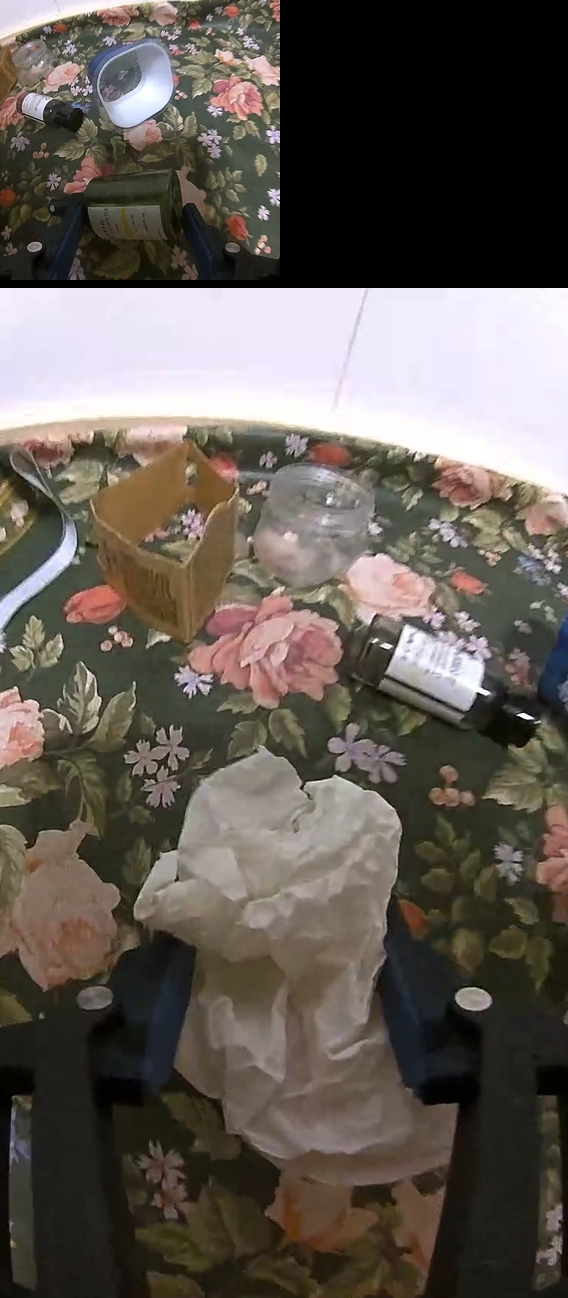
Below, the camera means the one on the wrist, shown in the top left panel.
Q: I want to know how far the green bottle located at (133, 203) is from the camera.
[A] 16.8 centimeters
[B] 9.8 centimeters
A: B
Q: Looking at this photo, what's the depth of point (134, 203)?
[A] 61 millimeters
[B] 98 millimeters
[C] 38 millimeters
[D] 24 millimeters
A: B
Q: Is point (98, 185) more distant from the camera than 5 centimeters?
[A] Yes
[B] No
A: A
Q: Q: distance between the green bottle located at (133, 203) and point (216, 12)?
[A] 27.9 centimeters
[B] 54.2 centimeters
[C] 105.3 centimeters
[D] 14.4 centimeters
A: A
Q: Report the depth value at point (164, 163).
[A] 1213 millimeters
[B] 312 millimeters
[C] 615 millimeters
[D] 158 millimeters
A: D
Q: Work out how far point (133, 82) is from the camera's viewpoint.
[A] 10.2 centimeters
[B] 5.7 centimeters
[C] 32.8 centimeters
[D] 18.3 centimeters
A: D
